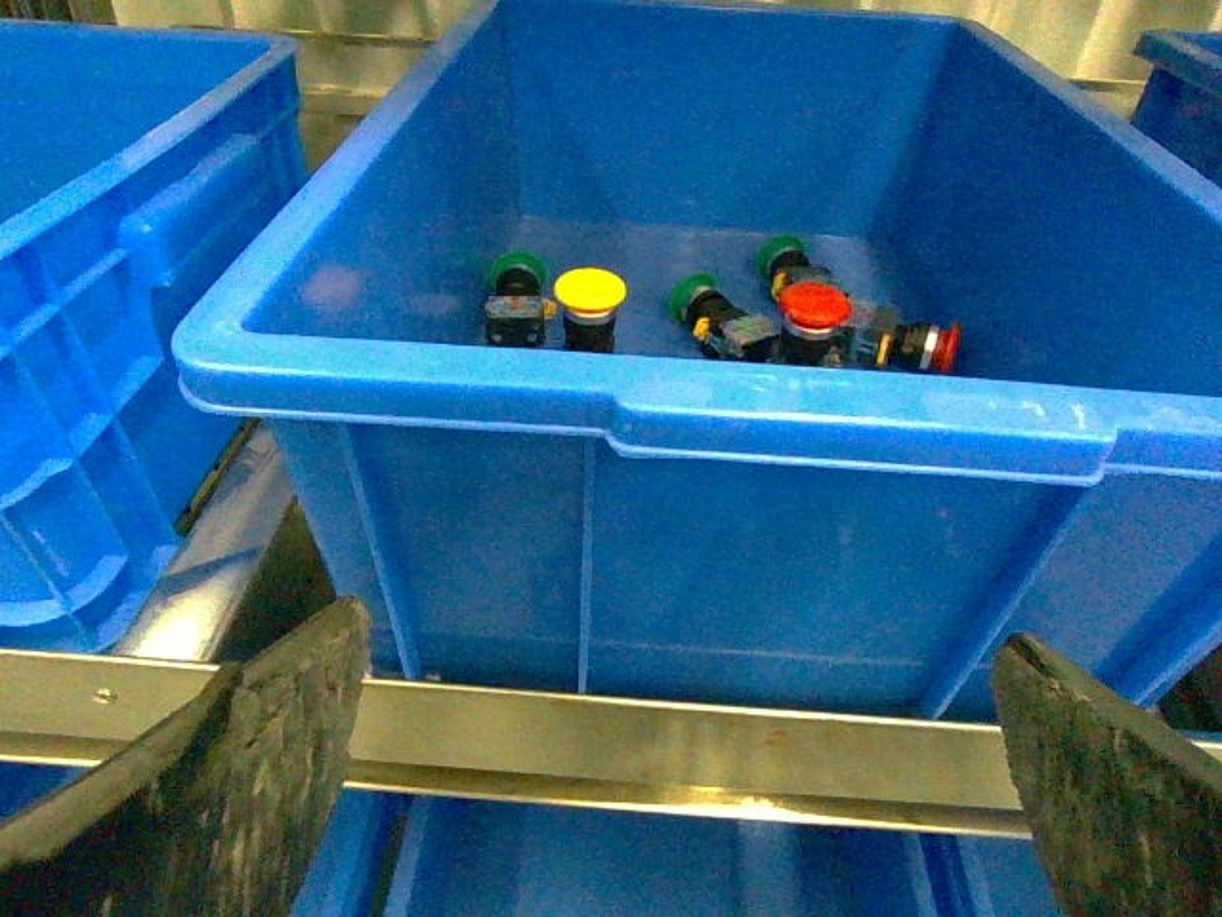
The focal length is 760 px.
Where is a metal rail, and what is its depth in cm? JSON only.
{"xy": [104, 698], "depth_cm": 28.0}
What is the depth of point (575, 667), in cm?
28.5
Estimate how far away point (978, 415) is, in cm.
18.0
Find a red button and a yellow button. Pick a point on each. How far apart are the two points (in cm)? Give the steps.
Red button: pixel (816, 306), depth ≈ 43.9 cm
Yellow button: pixel (592, 291), depth ≈ 44.0 cm
Difference across the image ≈ 12.9 cm
Depth difference = 44.0 - 43.9 = 0.1 cm
Total distance = sqrt(difference across the image^2 + depth difference^2) = sqrt(12.9^2 + 0.1^2) = 12.9 cm
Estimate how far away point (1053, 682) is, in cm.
8.8
